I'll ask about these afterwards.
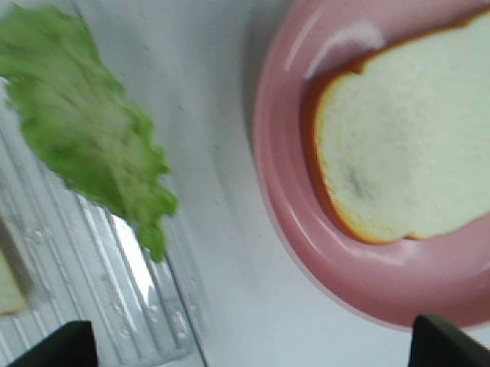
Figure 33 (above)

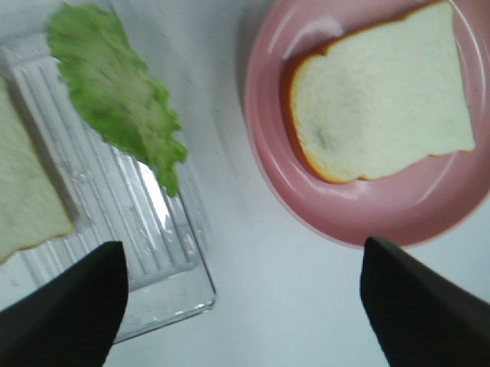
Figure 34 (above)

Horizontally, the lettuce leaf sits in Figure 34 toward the left.
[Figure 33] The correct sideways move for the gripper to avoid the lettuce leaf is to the right.
